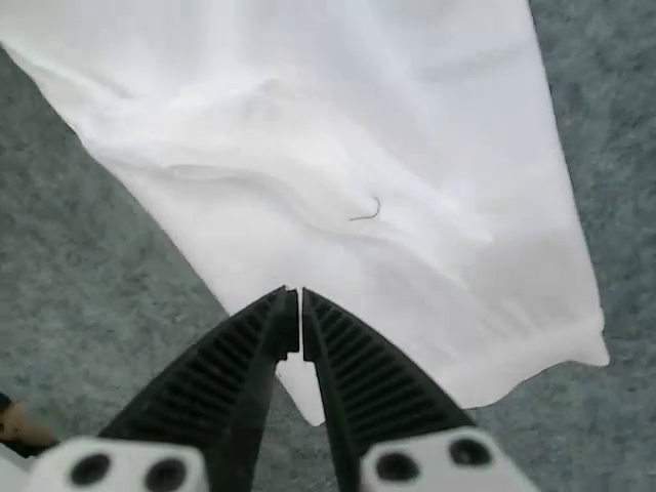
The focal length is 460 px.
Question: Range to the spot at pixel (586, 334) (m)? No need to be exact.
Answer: Somewhere near 0.18 m.

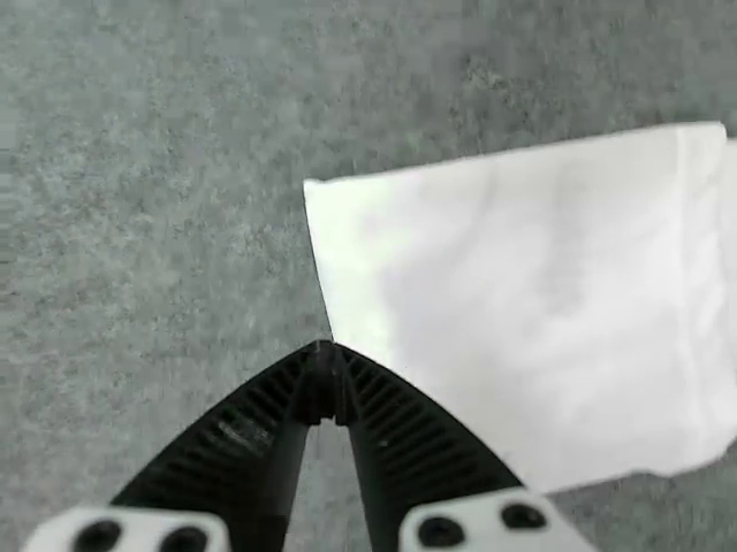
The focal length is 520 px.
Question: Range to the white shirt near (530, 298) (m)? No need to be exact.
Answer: Somewhere near 0.24 m.

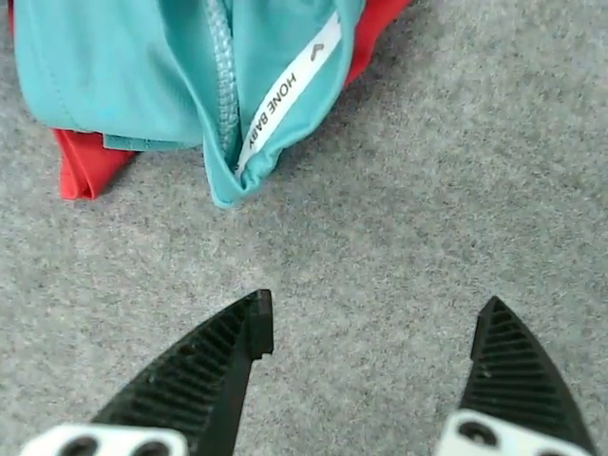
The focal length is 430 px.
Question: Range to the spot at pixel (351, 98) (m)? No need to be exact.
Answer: Somewhere near 0.20 m.

